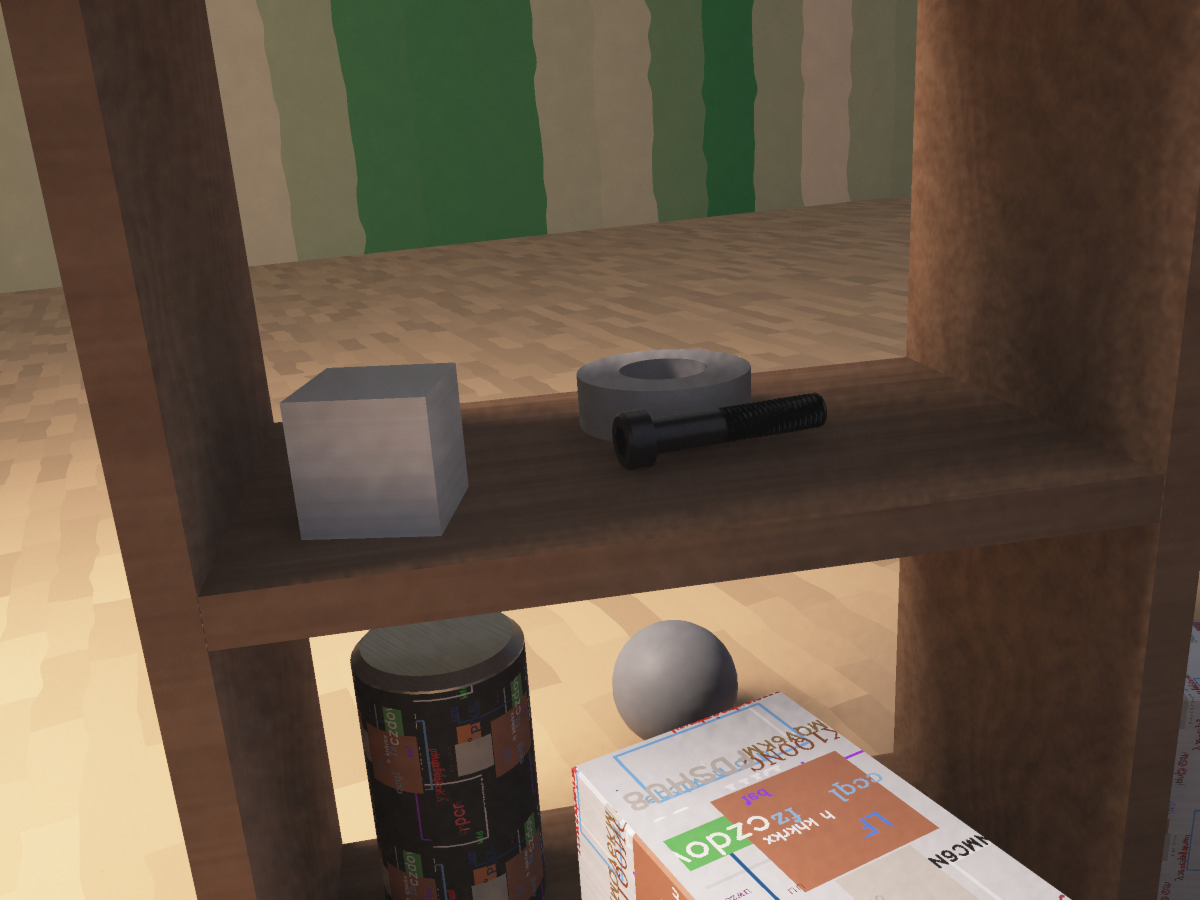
Depth ordering question: pixel (202, 865) in front of the can at (451, 759) relative to the camera? Yes or no? -> yes
Estimate the distance between the camera and the block at (376, 451). Give it in cm. Just the number. -> 27.8
How far does the ball at (672, 678) lie from the point of view of this shot (cm)? Just the number. -> 51.6
What's nearer the camera in this picture, the bolt at (710, 427) or pixel (542, 72)? -> bolt at (710, 427)
Is pixel (603, 133) less than 200 cm out from the lens? Yes or no? -> no
Work out which of pixel (1189, 271) and pixel (1013, 39) is closer to the camera. -> pixel (1189, 271)
Compute the norm of the vector from the bolt at (710, 427) to the ball at (672, 678). Give it in cm. Just the number. -> 22.4
